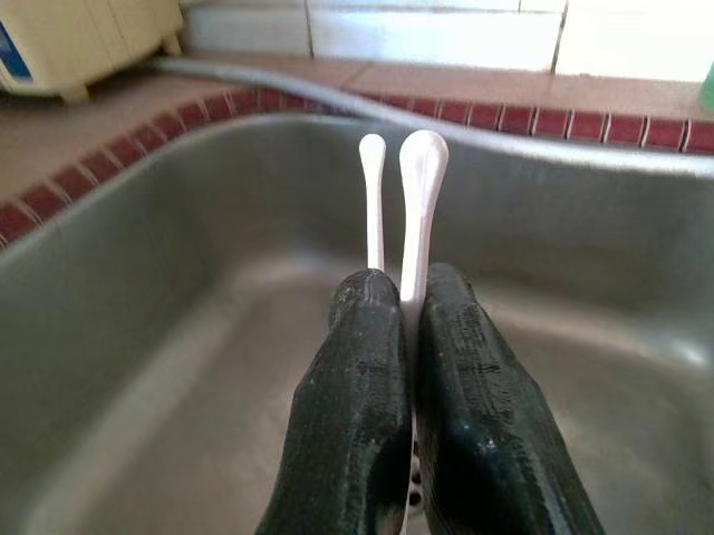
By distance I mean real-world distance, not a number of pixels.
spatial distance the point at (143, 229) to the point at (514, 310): 26.8 cm.
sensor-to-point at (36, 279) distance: 23.4 cm.
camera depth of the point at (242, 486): 27.1 cm.
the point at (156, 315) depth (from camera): 31.8 cm.
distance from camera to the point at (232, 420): 30.2 cm.
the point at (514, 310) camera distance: 33.2 cm.
